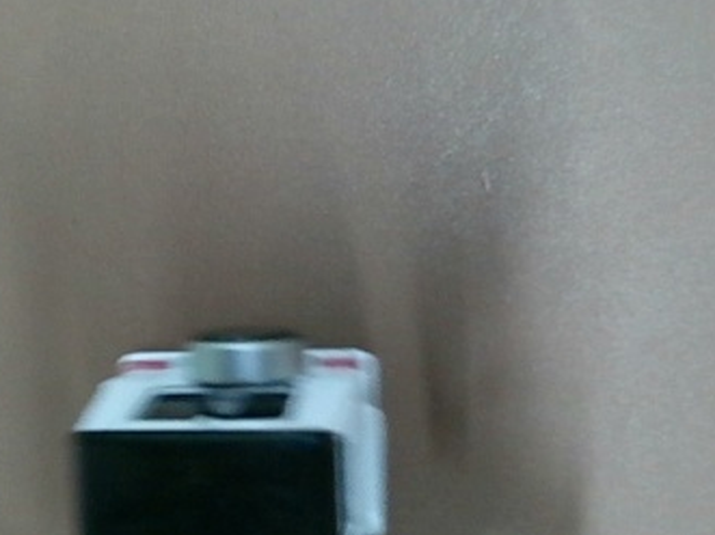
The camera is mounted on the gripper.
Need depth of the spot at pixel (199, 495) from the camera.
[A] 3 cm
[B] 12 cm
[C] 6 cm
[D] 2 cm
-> [B] 12 cm
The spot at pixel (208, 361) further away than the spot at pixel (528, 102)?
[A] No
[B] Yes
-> [A] No
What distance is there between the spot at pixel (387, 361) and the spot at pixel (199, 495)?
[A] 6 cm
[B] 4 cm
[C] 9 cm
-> [A] 6 cm
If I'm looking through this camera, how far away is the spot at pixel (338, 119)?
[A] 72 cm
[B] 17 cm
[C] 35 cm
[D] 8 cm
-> [B] 17 cm
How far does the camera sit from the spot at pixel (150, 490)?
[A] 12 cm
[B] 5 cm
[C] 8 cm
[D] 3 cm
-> [A] 12 cm
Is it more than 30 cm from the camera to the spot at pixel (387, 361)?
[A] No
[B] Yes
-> [A] No
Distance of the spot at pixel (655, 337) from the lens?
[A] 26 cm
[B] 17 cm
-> [B] 17 cm
